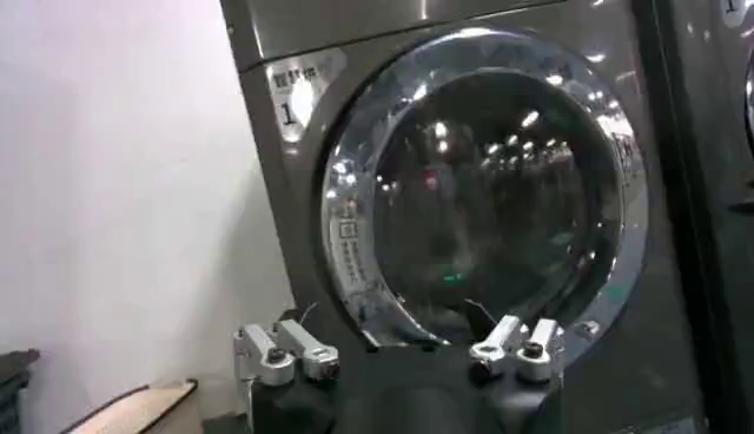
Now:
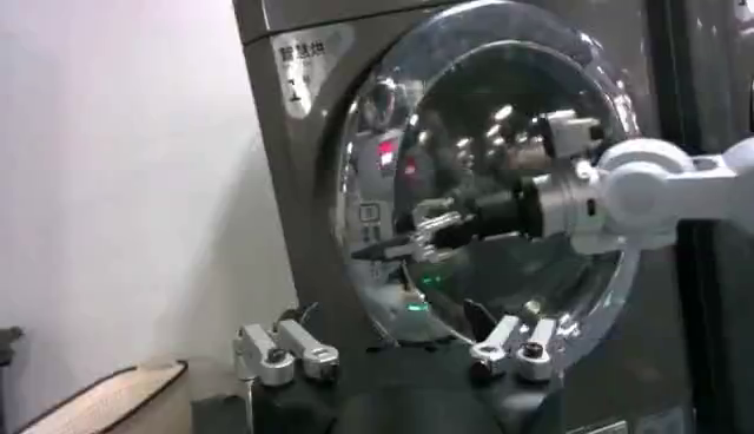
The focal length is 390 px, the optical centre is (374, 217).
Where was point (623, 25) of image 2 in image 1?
[610, 35]
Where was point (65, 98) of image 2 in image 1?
[76, 126]
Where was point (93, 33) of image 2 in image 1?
[101, 63]
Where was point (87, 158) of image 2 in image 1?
[98, 183]
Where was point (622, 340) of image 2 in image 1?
[627, 348]
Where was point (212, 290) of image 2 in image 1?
[221, 308]
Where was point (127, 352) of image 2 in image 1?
[139, 373]
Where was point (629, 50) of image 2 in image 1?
[618, 59]
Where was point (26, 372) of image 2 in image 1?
[42, 394]
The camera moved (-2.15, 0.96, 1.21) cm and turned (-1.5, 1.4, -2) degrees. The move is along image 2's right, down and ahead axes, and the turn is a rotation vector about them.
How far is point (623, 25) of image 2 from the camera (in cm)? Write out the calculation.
In image 1: (610, 35)
Lens distortion: small
Corrected for the turn = (610, 35) rotated by (1.5, -1.4, 2) degrees = (606, 33)
Disparity in x = 606 - 623 = -17 px
Pixels from centre = 606 - 374 = 232 px
Depth = (focal length · move right - pixels from centre · move ahead) / disparity = (390 · (-2.15) - 232 · 1.21) / (-17) = (-838.5 - 280.72) / (-17) = -1119.22 / (-17) = 65.8 cm
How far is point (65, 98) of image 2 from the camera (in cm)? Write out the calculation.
In image 1: (76, 126)
Lens distortion: small
Corrected for the turn = (76, 126) rotated by (1.5, -1.4, 2) degrees = (62, 102)
Disparity in y = 102 - 98 = 4 px, too small to triangulate
Estimated depth ≈ 120.5 cm
